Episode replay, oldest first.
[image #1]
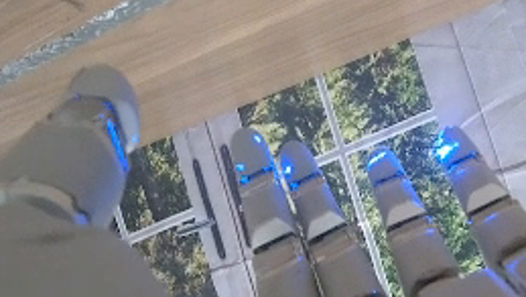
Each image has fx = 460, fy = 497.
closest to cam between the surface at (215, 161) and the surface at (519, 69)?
the surface at (519, 69)
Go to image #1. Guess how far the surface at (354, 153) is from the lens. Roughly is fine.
54 cm
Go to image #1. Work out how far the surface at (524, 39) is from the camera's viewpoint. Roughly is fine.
46 cm
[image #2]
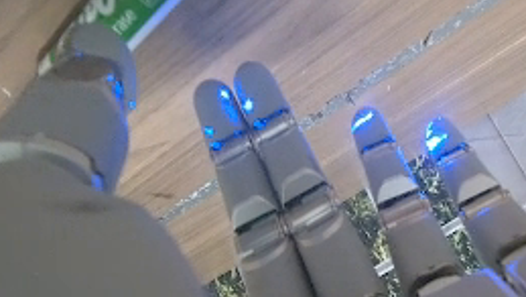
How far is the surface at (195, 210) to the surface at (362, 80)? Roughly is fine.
17 cm
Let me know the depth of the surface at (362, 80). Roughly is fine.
29 cm
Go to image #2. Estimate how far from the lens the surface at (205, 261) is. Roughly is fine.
54 cm
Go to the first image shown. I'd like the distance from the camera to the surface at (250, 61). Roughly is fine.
47 cm
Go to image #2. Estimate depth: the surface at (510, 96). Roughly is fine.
48 cm
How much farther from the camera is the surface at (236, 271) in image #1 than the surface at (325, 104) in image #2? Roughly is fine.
30 cm
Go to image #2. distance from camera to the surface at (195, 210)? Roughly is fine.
38 cm
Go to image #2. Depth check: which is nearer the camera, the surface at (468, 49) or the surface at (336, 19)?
the surface at (336, 19)
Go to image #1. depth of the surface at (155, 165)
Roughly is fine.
66 cm
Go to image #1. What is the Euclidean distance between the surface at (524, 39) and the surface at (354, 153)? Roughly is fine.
22 cm
